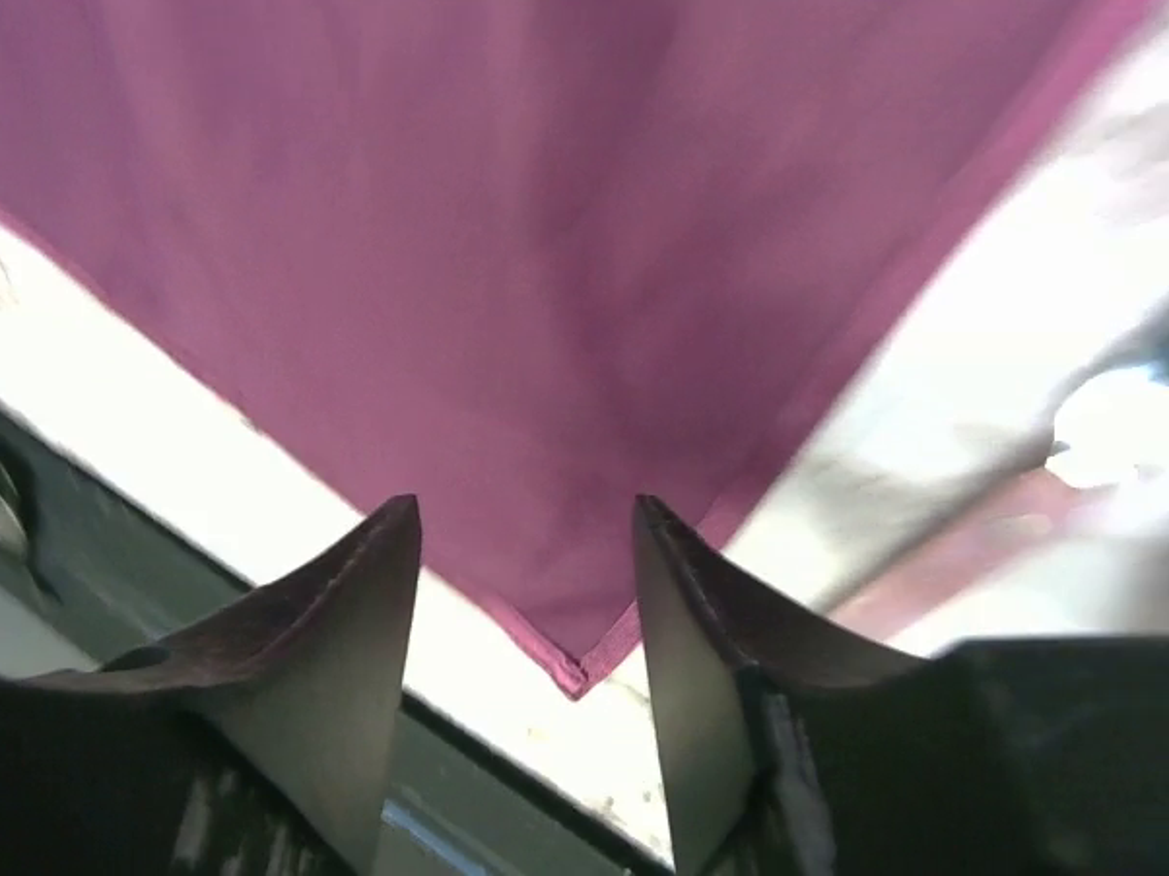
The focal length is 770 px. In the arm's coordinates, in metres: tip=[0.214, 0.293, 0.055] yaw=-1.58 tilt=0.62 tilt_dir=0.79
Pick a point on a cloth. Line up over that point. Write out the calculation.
Cloth: pixel (538, 234)
Where the gripper would land: (605, 430)
Error right in the picture ≈ -0.015 m
Error up in the picture ≈ 0.045 m
Picture right, in the arm's axes = (cos(yaw), sin(yaw)) = (cos(-1.58), sin(-1.58)) = (-0.009, -1.000)
Picture up, in the arm's axes = (-sin(yaw), cos(yaw)) = (1.000, -0.009)
Move = error right · picture right + error up · picture up = -0.015 · (-0.009, -1.000) + 0.045 · (1.000, -0.009) = (0.045, 0.015) m
Goal = tip + move = (0.214, 0.293) + (0.045, 0.015) = (0.259, 0.308) m
Distance to move = √(0.045² + 0.015²) = 0.047 m
Lined up before moving (within 0.02 m)? 0.047 ≥ 0.02, so no
